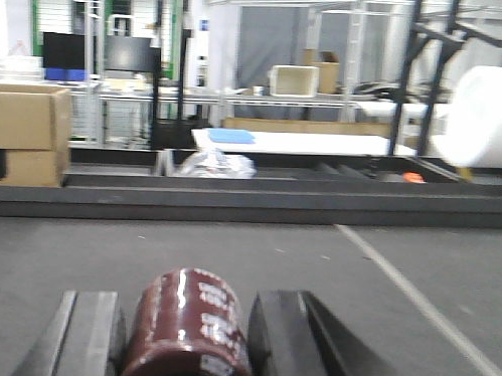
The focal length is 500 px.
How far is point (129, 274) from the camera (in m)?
0.89
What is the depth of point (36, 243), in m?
0.99
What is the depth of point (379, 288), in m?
0.88
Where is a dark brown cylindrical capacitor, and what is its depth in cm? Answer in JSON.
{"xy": [186, 359], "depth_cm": 10.2}
